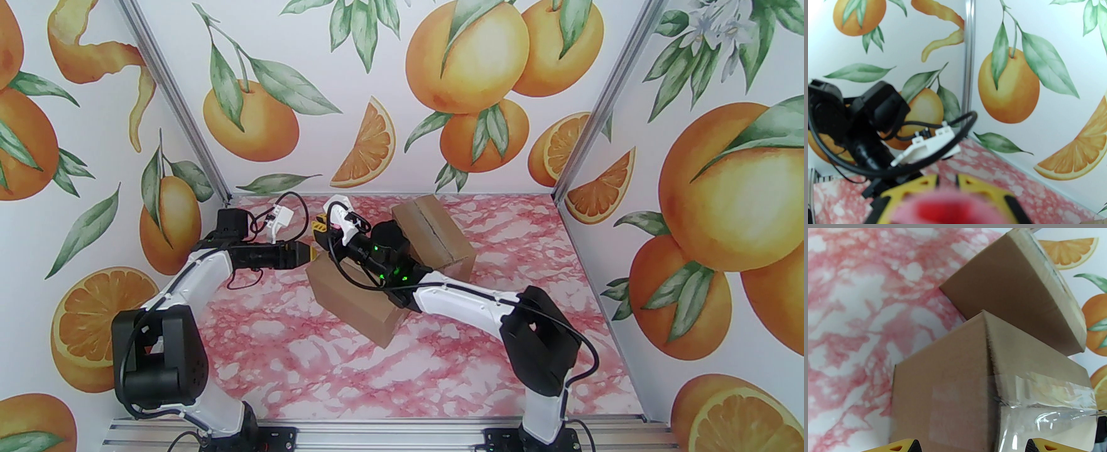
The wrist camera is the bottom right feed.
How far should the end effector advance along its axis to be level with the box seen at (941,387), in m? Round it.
Around 0.06m forward.

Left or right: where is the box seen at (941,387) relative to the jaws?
From what I can see, left.

